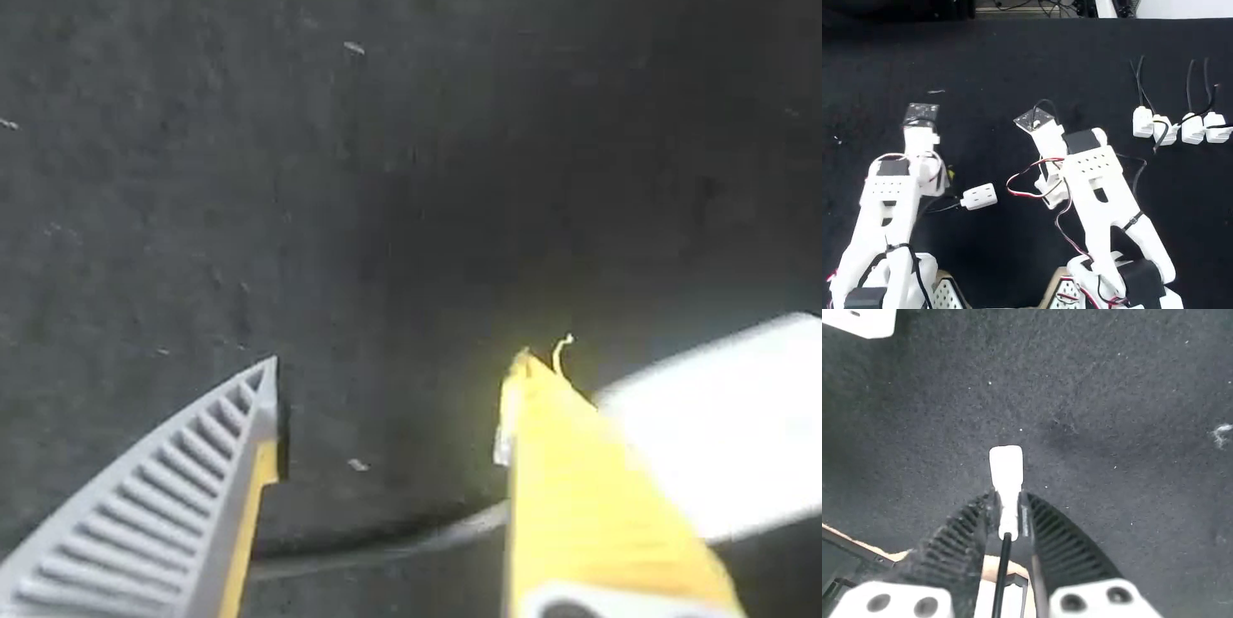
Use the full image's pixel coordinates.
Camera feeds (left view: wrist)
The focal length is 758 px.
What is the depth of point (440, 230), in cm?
15.6
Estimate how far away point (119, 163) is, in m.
0.15
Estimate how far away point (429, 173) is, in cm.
15.4
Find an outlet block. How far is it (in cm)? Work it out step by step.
Position in the image: (760, 426)
Opposite edges: (727, 337), (788, 522)
Apparent size = √((788 − 727)² + (522 − 337)²) = 195 px
Real size ≈ 4.2 cm
Depth = focal length × real size / apparent size = 758 × 4.2 / 195 = 16.3 cm
